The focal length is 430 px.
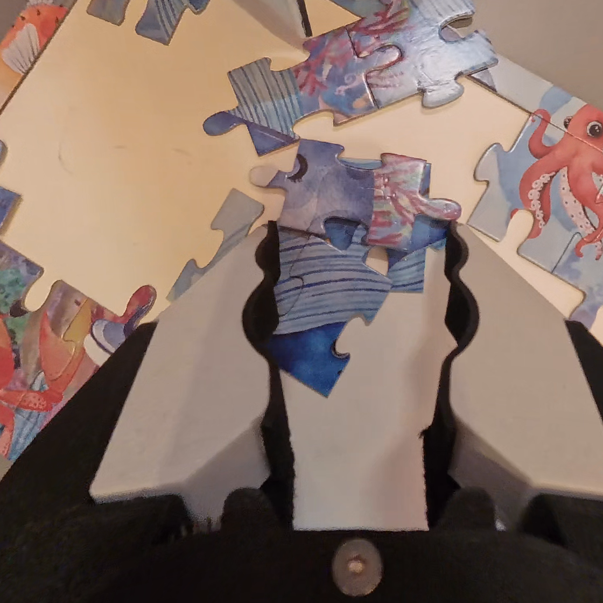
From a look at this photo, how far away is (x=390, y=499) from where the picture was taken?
153 mm

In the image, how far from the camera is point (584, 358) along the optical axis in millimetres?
77

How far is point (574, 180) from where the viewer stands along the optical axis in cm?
14.0

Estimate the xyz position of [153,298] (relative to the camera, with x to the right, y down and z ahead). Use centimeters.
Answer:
(-5.1, -0.3, 16.7)

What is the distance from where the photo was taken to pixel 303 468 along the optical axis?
158 millimetres

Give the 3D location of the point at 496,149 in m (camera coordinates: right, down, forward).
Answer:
(0.072, -0.056, 0.145)

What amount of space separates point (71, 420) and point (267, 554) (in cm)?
4.2

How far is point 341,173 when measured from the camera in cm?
15.5

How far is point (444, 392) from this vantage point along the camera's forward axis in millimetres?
80

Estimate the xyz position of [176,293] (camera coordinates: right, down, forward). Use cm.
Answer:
(-4.3, -0.4, 16.5)

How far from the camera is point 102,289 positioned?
170mm

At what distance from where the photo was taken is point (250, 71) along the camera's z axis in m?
0.160

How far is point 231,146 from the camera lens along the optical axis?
16.1cm
